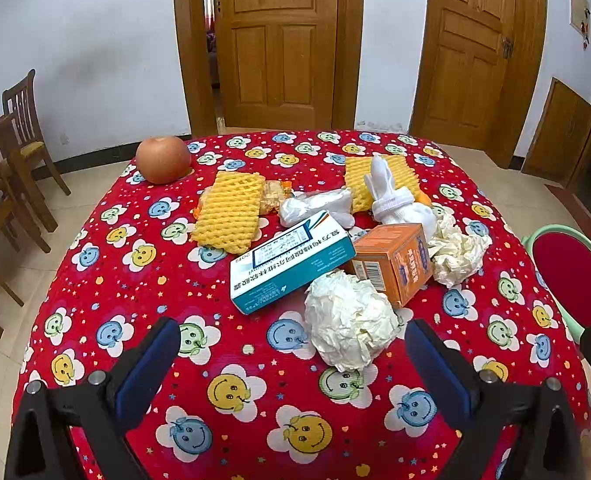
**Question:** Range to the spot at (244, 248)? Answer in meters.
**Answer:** 0.232 meters or so.

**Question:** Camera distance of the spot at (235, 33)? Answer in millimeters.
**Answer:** About 1307 millimeters.

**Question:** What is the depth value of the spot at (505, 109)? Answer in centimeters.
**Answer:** Maybe 138.2 centimeters.

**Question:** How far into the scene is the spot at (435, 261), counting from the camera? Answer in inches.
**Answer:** 7.6 inches, roughly.

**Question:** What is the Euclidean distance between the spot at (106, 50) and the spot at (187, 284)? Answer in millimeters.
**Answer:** The distance is about 1691 millimeters.

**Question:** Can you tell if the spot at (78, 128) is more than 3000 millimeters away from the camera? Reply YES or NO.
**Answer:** NO.

